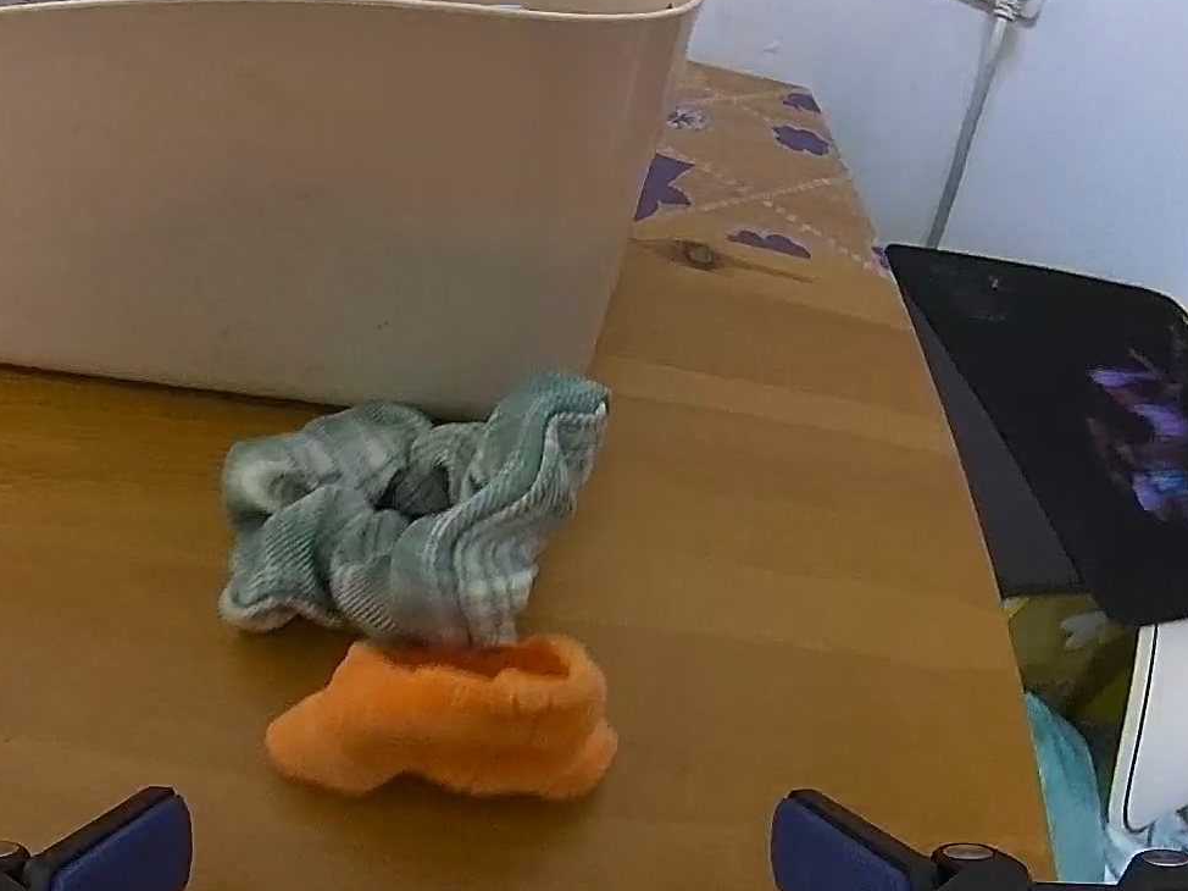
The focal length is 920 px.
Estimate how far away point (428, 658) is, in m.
0.162
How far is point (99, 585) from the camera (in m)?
0.199
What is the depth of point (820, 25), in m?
0.404
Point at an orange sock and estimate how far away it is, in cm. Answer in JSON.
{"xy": [451, 730], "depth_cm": 14.6}
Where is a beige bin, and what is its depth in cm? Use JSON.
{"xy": [207, 181], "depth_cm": 16.7}
